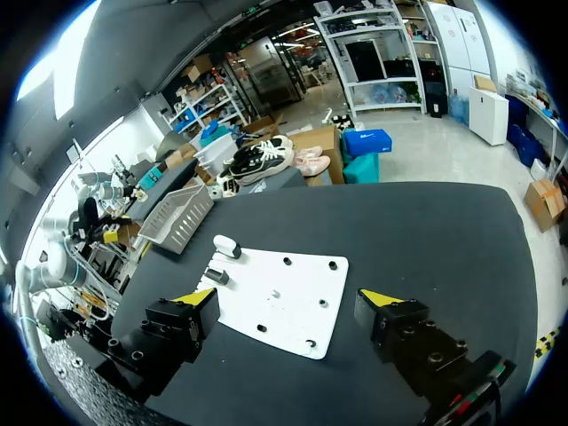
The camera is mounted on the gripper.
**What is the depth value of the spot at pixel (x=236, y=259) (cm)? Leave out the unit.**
37.5

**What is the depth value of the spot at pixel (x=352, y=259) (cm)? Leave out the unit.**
28.0

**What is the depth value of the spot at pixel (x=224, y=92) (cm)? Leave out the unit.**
282.4

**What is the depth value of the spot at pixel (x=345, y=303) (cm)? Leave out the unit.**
23.9

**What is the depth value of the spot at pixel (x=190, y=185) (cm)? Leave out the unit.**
145.4

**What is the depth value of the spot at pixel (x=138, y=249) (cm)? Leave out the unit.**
240.7

